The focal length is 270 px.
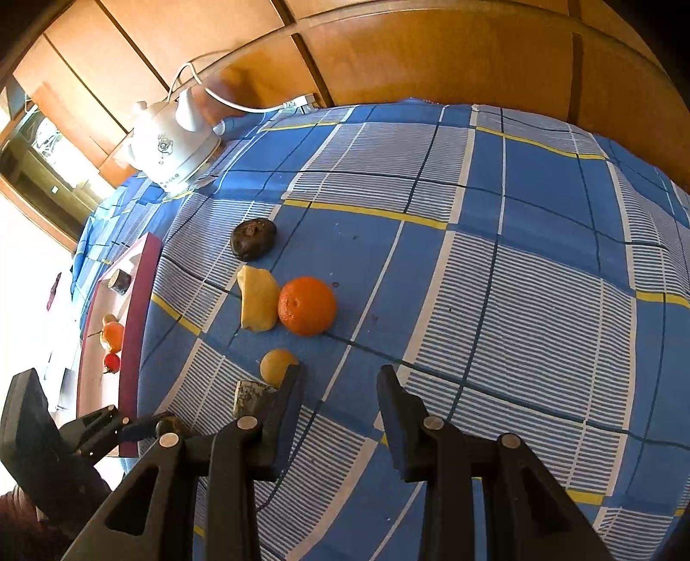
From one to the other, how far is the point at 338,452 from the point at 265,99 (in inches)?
21.64

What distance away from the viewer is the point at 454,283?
0.169 metres

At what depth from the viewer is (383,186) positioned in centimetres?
22.4

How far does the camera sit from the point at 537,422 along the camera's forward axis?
113 millimetres

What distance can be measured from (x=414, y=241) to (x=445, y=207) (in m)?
0.044

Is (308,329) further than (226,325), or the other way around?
(226,325)

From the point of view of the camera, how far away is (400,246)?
19.5cm

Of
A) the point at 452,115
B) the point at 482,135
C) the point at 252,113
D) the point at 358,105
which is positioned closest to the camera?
the point at 482,135

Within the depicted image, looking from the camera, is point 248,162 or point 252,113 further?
point 252,113

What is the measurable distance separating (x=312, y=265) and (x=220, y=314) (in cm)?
9.6

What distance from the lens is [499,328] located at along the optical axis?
147 mm

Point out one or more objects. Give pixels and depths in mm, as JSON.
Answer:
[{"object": "orange", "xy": [307, 306], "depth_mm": 163}, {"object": "chunk", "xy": [248, 398], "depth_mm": 146}, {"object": "tan ball", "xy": [276, 367], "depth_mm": 163}]

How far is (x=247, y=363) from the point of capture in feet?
0.635

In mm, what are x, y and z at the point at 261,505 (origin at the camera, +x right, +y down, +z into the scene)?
(-53, 139, 135)

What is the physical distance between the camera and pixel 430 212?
0.198m

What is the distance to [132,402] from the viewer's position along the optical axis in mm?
198

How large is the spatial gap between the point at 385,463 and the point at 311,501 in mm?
55

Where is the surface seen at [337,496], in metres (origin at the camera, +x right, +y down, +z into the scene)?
(-0.002, 0.120, 0.131)
